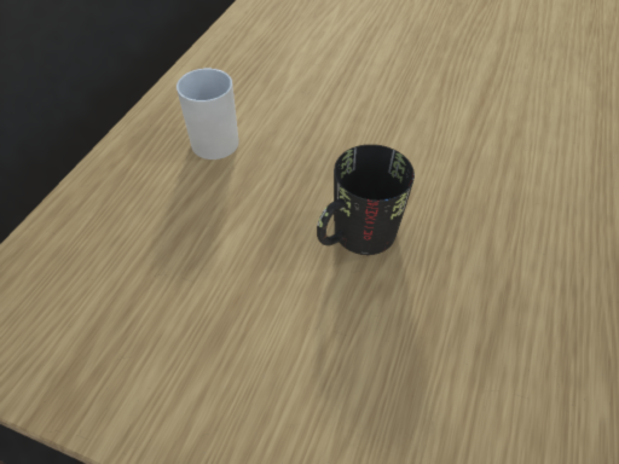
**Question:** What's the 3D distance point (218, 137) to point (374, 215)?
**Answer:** 23.6 centimetres

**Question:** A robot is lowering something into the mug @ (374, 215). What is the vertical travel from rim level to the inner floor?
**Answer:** 9.1 centimetres

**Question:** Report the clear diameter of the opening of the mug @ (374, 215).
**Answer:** 7.7 centimetres

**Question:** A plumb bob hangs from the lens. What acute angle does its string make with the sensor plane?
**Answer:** 52 degrees

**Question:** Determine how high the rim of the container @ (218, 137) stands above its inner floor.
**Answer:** 8.6 centimetres

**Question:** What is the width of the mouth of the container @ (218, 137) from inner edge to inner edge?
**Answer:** 6.1 centimetres

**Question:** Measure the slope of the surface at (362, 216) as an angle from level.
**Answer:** 87 degrees

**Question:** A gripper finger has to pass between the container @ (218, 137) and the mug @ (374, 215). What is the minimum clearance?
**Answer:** 16.4 centimetres

